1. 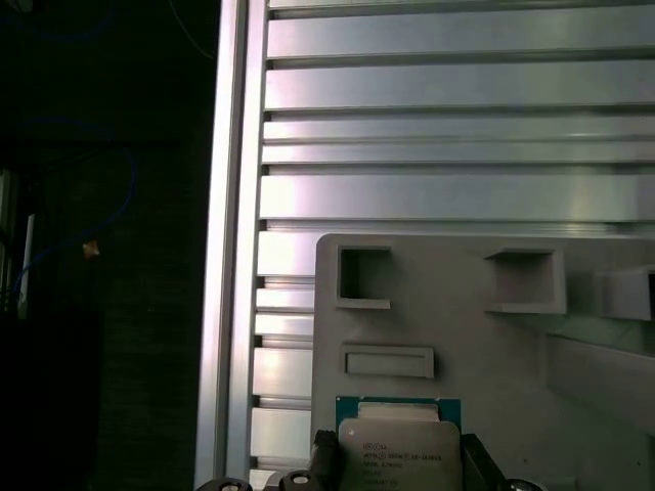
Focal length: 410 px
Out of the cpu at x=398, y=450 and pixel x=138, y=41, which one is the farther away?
Pixel x=138, y=41.
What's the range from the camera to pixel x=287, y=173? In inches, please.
About 11.3 inches.
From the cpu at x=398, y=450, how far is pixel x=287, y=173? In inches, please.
About 7.8 inches.
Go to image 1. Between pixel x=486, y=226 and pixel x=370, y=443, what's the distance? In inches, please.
About 6.9 inches.
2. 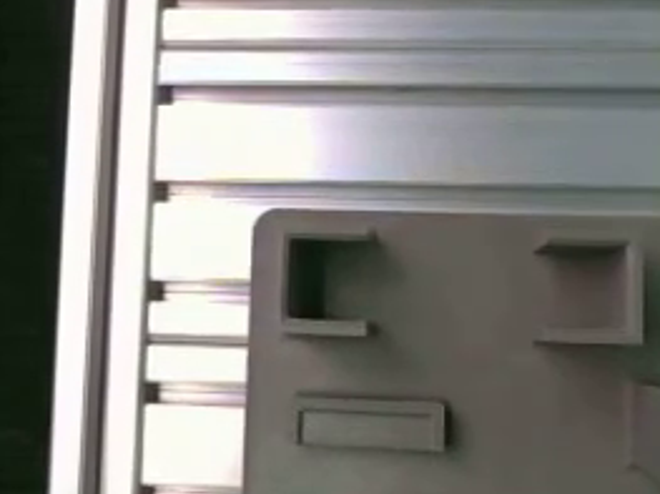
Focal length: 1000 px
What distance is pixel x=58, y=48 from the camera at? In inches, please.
About 56.0 inches.
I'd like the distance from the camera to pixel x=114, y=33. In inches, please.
About 16.1 inches.
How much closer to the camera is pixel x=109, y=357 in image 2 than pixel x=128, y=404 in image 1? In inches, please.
34.9 inches.
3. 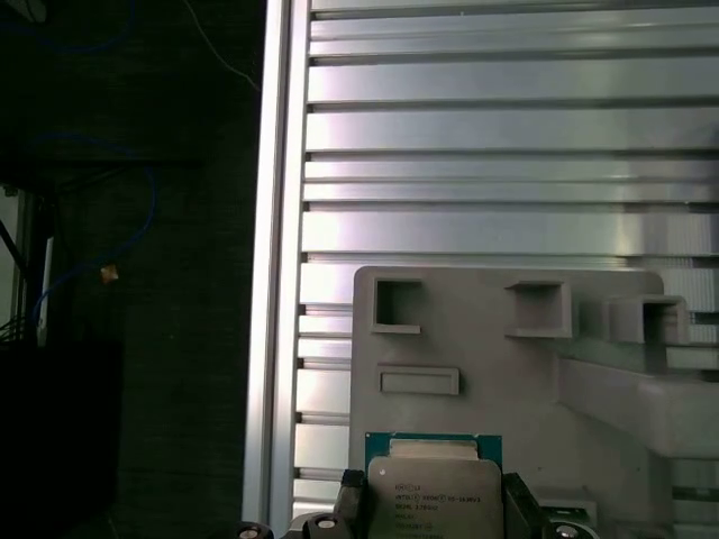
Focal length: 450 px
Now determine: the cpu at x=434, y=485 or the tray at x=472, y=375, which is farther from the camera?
The tray.
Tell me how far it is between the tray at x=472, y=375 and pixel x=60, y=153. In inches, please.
About 62.1 inches.
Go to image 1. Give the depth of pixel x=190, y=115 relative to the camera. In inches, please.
About 52.5 inches.
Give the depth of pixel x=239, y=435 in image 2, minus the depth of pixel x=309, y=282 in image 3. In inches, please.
2.1 inches.
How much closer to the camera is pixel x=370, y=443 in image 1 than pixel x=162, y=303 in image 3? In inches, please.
47.9 inches.
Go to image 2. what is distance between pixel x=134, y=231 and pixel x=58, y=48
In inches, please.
About 43.9 inches.
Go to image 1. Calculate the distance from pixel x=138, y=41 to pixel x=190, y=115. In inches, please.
About 12.8 inches.
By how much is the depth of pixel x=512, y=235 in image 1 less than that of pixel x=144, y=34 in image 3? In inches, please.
45.6 inches.
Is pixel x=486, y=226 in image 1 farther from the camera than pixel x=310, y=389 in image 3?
No.
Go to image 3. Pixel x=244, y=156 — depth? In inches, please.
About 54.2 inches.
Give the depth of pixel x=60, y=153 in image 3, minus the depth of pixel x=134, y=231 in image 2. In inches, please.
40.2 inches.
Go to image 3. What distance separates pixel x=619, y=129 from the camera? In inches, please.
About 12.7 inches.
